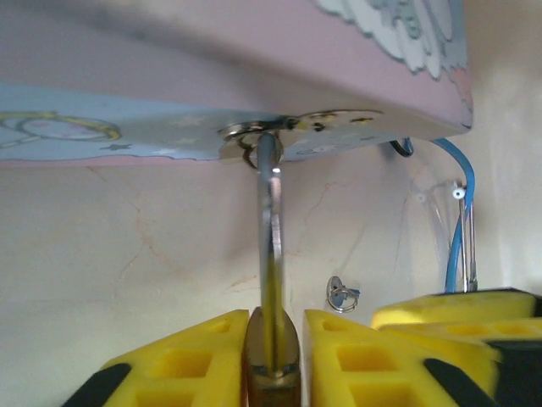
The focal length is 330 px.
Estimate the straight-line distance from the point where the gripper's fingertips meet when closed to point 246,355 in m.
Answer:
0.022

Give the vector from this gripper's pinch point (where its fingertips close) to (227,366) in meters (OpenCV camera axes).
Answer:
(-0.010, -0.004, -0.031)

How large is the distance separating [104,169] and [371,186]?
0.175m

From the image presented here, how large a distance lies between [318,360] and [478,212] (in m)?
0.600

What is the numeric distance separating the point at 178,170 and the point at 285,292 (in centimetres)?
7.1

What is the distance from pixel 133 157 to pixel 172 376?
2.23 inches

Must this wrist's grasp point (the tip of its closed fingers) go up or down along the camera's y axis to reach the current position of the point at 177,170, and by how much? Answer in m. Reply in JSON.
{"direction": "up", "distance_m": 0.045}

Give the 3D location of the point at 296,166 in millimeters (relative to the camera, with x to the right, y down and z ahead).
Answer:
(12, -17, 161)

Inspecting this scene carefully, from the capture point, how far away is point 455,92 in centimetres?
10.1

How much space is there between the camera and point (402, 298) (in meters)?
0.248

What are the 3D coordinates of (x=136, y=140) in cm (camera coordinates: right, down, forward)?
(-2.7, -1.3, 6.6)

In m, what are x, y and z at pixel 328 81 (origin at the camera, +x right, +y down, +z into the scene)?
(0.008, -0.016, 0.045)

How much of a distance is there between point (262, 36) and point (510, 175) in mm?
636

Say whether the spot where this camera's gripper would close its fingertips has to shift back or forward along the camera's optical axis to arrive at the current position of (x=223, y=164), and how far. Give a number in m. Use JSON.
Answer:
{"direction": "forward", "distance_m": 0.032}

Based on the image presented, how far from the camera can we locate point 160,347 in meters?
0.070

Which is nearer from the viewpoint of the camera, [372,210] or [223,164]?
[223,164]

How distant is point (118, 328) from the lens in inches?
3.56

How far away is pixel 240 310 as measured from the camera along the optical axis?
8.8 cm

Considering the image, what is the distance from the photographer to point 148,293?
0.098 meters

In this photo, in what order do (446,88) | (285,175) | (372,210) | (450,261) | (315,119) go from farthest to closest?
1. (450,261)
2. (372,210)
3. (285,175)
4. (446,88)
5. (315,119)

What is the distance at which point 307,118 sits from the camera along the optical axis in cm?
6.5

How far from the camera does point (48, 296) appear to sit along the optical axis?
0.258ft

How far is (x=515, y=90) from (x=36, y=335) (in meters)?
0.685

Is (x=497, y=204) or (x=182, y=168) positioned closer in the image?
(x=182, y=168)

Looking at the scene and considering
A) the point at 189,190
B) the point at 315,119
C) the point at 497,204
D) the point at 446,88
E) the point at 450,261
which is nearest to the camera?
the point at 315,119

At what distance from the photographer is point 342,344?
0.229 feet

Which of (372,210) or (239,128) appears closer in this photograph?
(239,128)
